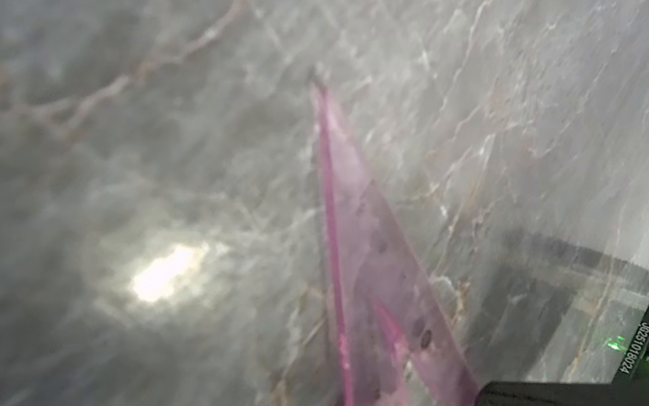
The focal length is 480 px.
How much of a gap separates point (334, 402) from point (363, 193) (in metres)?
0.038

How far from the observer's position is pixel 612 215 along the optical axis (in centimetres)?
18.7

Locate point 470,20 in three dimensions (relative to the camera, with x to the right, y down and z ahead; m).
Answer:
(0.028, -0.033, 0.091)

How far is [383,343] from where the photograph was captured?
3.75 inches

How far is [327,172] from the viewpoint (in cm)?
7.5

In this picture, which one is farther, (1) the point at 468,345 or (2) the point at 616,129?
(2) the point at 616,129

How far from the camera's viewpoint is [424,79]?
0.086 meters

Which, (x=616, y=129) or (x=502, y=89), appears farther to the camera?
(x=616, y=129)

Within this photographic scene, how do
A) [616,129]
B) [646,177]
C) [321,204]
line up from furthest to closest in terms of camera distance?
[646,177], [616,129], [321,204]

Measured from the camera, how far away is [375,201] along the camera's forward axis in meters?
0.084

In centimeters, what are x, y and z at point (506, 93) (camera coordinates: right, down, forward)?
(4.2, -2.3, 10.6)

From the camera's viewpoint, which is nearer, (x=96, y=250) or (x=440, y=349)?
(x=96, y=250)

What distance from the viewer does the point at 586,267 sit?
17.9cm

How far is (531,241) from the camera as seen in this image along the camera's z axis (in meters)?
0.135

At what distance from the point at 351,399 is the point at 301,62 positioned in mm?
60

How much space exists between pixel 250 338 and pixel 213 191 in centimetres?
2.2

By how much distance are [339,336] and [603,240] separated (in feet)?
0.502

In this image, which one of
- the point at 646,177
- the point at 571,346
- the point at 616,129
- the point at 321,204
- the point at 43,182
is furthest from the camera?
the point at 646,177

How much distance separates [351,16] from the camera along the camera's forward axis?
0.072 metres

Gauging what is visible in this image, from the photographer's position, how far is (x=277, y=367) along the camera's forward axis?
0.077 m

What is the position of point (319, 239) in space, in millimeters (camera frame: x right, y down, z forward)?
(0, 6, 77)

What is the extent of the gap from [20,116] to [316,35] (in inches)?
1.43

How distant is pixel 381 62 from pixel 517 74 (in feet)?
0.156
